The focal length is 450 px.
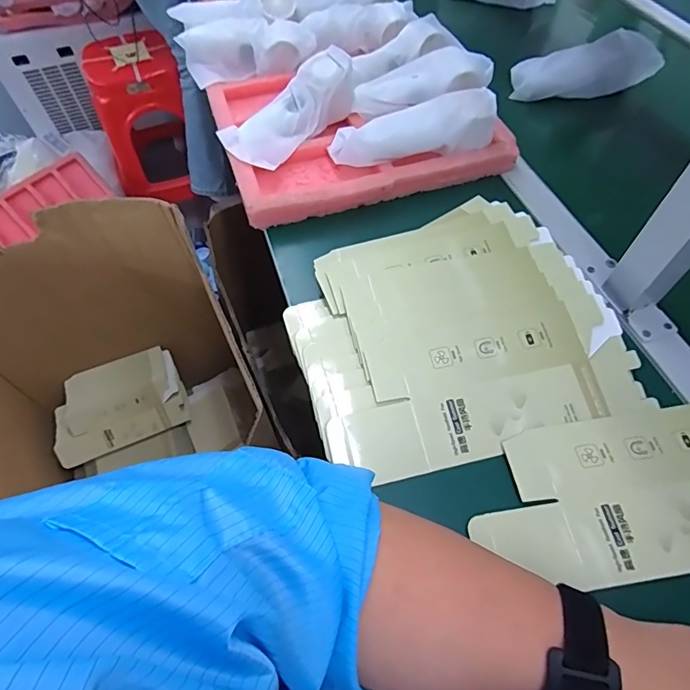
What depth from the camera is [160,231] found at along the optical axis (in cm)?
83.5

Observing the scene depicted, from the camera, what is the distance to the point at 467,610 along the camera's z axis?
248 millimetres

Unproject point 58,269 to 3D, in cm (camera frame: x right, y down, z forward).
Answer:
(-52.9, -13.9, 82.6)

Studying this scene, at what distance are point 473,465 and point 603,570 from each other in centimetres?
11.0

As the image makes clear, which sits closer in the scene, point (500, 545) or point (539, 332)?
point (500, 545)

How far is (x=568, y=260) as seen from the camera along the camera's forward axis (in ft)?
1.448

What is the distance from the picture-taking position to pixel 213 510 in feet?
0.722

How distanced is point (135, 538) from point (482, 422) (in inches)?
10.91

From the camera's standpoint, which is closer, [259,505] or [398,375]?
[259,505]

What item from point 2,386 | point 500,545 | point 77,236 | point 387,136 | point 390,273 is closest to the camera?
point 500,545

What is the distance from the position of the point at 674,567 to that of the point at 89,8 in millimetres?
1884

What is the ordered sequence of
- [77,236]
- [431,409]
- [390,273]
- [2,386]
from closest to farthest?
[431,409], [390,273], [77,236], [2,386]

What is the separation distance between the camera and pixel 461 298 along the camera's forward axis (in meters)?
0.417

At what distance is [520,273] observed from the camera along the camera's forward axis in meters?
0.430

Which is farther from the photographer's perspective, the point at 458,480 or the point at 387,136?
the point at 387,136

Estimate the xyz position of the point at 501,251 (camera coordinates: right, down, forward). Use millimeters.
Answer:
(156, -93, 446)

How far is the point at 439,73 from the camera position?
0.547 metres

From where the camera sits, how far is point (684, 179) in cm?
34.3

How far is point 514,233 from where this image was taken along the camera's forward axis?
0.456m

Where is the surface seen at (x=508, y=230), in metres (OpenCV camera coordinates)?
(0.167, -0.117, 0.456)

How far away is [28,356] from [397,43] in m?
0.887

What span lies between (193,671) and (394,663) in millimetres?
133

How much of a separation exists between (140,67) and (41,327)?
83.0cm
